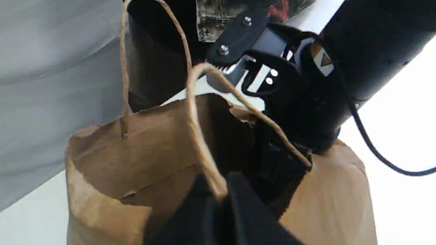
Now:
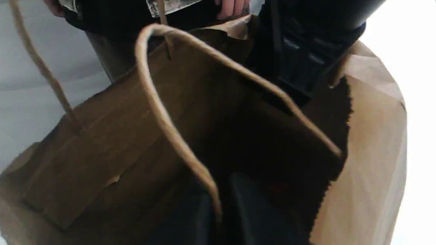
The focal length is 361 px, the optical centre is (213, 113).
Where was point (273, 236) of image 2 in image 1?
on the gripper
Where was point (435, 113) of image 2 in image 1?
[397, 149]
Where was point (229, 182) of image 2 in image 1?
on the gripper
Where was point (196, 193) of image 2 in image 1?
on the gripper
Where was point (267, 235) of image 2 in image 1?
on the gripper
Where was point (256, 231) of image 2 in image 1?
on the gripper
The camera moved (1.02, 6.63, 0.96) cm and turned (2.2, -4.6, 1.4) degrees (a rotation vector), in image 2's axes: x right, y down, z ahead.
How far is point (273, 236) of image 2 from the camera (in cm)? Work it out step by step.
In image 1: it moves with the camera, so can't triangulate
Depth by eye ~ 7.9 cm
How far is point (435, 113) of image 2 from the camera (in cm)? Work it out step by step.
In image 1: (397, 149)
Lens distortion: small
Without the rotation = (397, 149) rotated by (-2.2, 4.6, -1.4) degrees = (437, 160)
Disparity in y = 160 - 113 = 47 px
Pixels from centre = 160 - 113 = 47 px
Depth = (focal length * move down - pixels from centre * move ahead) / disparity = (361 * 6.63 - 47 * 0.96) / 47 = (2393.43 - 45.12) / 47 = 2348.31 / 47 = 50.0 cm
